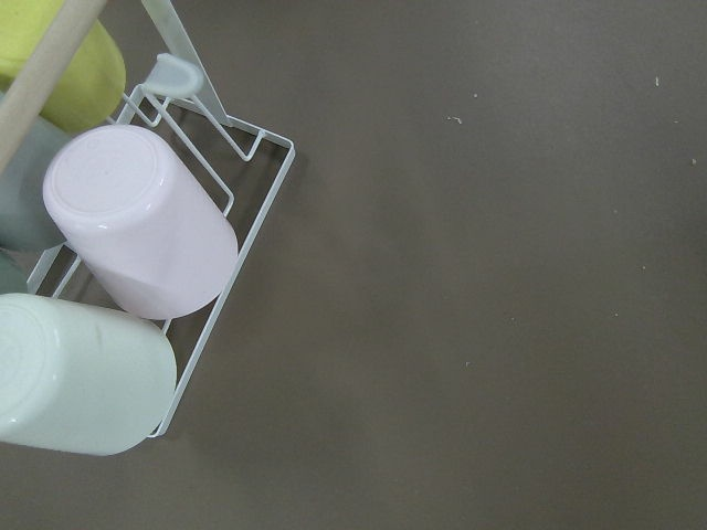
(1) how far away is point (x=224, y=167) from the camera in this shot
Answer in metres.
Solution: 0.391 metres
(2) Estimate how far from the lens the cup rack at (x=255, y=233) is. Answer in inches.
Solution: 14.9 inches
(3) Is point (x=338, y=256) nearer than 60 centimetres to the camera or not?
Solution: yep
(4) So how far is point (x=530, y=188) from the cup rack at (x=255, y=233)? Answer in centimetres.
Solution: 20.9 centimetres
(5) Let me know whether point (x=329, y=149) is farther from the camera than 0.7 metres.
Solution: nope
